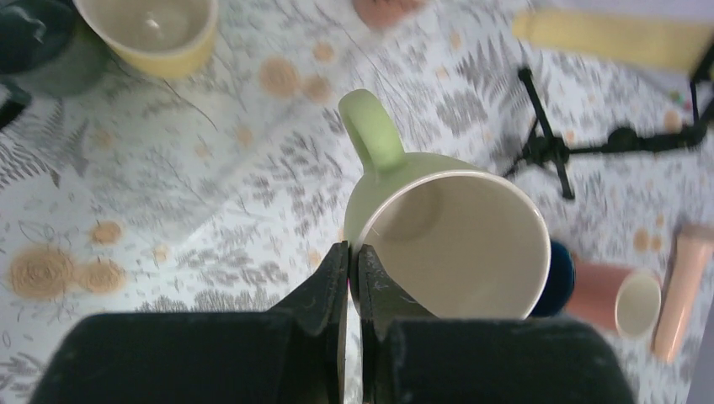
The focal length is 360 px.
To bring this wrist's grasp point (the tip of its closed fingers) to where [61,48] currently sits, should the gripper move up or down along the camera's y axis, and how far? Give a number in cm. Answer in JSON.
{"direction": "up", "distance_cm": 11.7}

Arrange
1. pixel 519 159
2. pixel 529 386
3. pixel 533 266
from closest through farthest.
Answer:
1. pixel 529 386
2. pixel 533 266
3. pixel 519 159

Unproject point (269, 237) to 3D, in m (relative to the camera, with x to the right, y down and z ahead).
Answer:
(-0.090, 0.032, 0.364)

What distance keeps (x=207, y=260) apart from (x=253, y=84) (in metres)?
0.17

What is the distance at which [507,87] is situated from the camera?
46.3cm

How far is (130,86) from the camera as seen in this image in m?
0.31

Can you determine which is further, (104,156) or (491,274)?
(104,156)

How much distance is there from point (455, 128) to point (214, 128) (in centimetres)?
27.3

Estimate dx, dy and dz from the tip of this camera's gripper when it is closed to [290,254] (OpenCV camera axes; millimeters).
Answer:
(-68, 31, 224)

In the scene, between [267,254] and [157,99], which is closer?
[157,99]

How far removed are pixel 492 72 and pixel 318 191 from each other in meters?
0.27

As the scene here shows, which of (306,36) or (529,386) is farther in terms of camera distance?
(306,36)

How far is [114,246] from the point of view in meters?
0.32

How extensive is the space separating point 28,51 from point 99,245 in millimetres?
158

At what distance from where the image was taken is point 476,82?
0.45 metres

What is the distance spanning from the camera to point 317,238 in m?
0.38

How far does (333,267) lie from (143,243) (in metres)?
0.28

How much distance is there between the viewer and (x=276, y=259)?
0.37 m

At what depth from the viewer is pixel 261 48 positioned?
0.35 metres

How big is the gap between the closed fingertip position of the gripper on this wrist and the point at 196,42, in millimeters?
185

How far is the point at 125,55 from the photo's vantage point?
0.773 ft

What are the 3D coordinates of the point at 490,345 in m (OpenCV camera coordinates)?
(0.012, 0.013, 0.032)

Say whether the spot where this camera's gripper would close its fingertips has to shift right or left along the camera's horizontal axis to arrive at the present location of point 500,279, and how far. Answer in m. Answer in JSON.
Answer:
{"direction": "right", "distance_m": 0.067}

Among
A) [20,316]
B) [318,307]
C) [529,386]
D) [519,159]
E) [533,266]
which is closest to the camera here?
[529,386]

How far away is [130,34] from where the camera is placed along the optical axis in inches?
11.88

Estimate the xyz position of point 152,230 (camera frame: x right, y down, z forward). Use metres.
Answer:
(-0.186, 0.022, 0.325)
